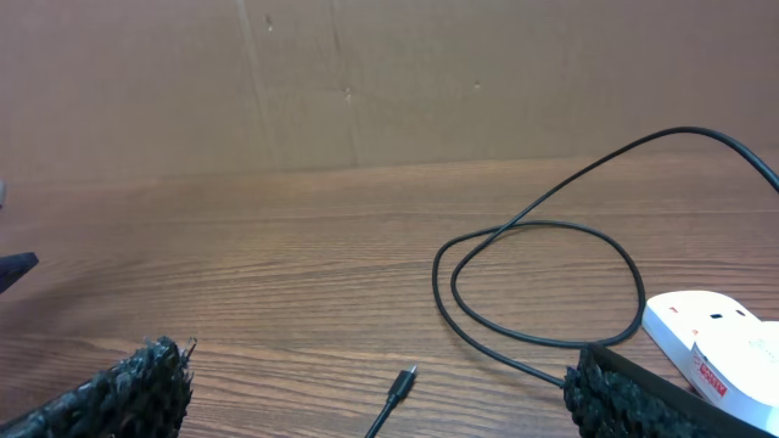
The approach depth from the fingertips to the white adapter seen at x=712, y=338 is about 12.3 cm.
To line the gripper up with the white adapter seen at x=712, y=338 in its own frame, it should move 20.6 cm right and 10.1 cm down.
